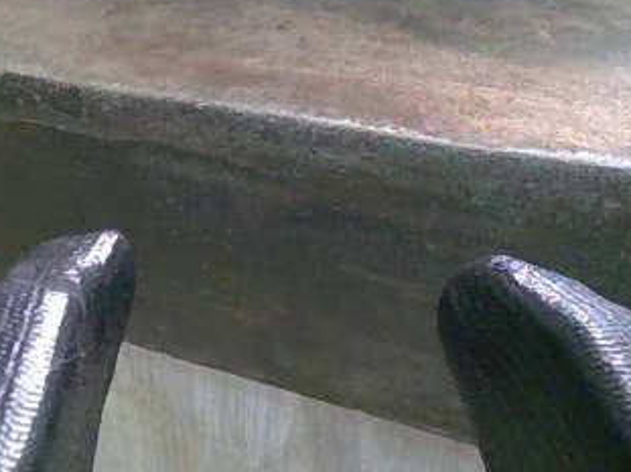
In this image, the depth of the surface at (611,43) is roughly 18 cm.
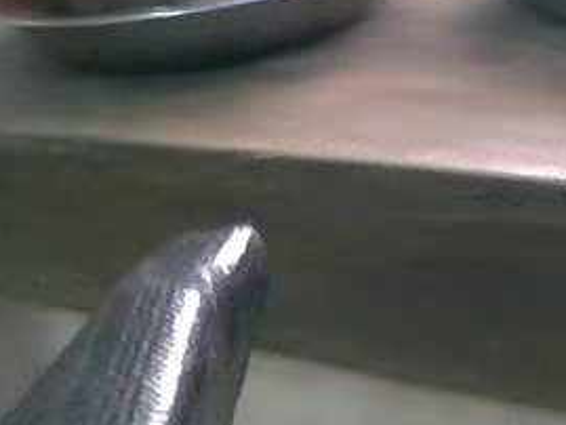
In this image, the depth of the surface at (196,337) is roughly 8 cm.
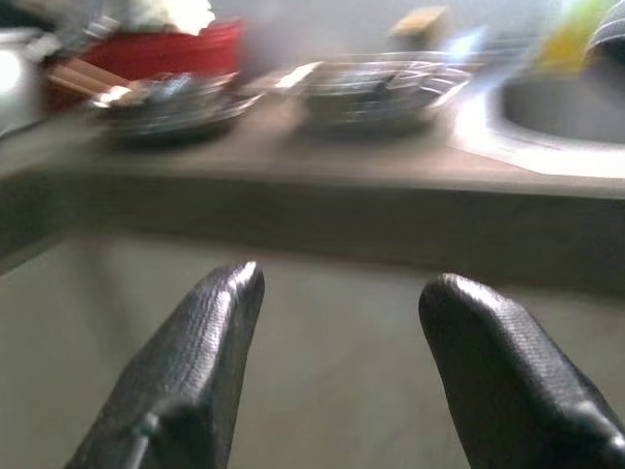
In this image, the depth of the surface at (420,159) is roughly 32 cm.
